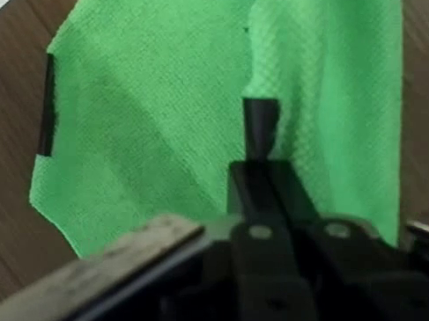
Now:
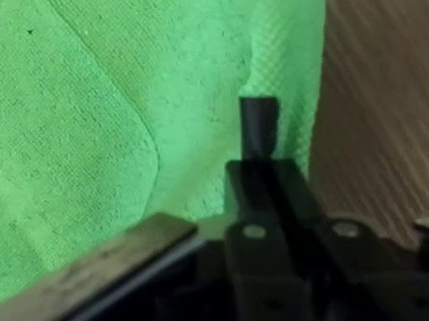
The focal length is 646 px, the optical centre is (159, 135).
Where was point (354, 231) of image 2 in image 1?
on the gripper
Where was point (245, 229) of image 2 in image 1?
on the gripper
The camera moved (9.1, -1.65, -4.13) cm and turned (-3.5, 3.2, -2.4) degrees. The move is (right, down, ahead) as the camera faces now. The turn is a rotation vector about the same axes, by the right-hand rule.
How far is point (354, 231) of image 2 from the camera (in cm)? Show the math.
Same point in image 1: it moves with the camera, so can't triangulate
Estimated depth ≈ 12.8 cm
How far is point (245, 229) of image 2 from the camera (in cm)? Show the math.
Same point in image 1: it moves with the camera, so can't triangulate
Estimated depth ≈ 12.6 cm
